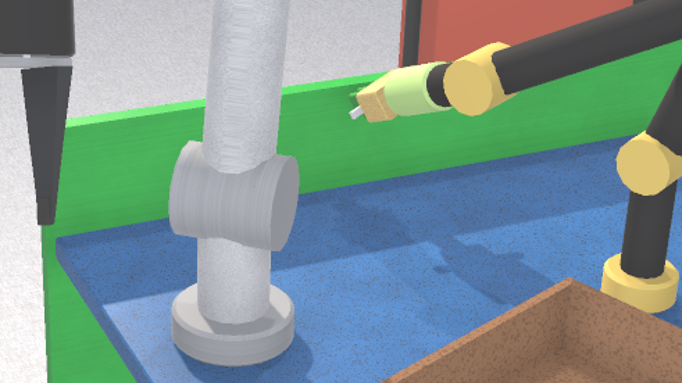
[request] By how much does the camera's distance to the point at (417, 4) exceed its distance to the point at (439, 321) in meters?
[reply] 1.13m
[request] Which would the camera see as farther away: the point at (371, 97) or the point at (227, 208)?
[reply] the point at (371, 97)
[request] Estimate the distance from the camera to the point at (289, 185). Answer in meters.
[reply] 1.54m
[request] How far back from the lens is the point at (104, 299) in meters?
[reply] 1.67m
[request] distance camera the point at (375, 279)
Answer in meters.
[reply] 1.73m
